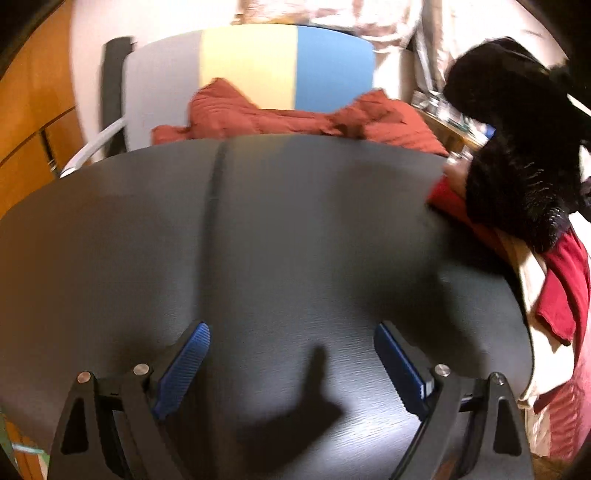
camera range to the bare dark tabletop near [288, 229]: 249 millimeters
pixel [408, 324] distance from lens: 183 millimeters
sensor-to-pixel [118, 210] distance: 255 millimeters
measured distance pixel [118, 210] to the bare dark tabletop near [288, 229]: 250 millimeters
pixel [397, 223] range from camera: 273 millimeters
